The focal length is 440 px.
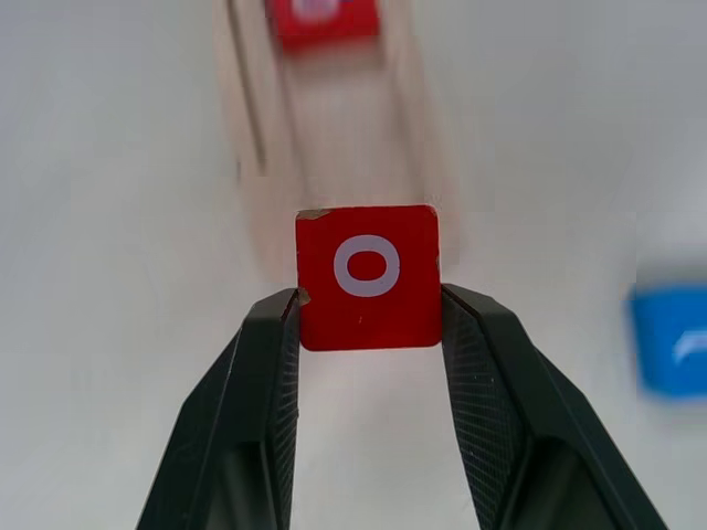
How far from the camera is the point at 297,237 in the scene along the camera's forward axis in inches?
3.93

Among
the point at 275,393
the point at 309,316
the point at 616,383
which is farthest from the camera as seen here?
the point at 616,383

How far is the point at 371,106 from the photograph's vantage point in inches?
6.10

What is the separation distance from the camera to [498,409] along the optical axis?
0.065 meters

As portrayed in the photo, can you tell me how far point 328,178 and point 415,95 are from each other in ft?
0.142

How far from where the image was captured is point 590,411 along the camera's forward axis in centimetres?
6.2

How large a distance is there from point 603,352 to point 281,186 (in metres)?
0.121

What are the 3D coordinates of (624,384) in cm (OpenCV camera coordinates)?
(8.8, 3.8, 13.7)

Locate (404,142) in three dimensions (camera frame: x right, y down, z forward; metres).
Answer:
(0.020, -0.043, 0.154)

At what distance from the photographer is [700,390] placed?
0.131 m

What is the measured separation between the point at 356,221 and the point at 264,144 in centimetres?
7.1

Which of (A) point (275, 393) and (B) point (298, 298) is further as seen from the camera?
(B) point (298, 298)

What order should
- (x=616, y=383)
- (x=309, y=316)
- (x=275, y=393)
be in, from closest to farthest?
1. (x=275, y=393)
2. (x=309, y=316)
3. (x=616, y=383)

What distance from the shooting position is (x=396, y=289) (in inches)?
3.79

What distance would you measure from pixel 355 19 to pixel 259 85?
0.041 m

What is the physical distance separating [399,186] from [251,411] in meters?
0.108

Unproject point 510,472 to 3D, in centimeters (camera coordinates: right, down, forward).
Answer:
(2.3, 2.9, 6.1)

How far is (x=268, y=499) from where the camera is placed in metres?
0.063

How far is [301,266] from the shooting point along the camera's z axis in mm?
99

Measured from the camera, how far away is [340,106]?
0.155 m

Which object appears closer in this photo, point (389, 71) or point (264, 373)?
point (264, 373)

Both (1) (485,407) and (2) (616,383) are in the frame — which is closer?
(1) (485,407)

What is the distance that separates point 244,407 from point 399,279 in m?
0.047
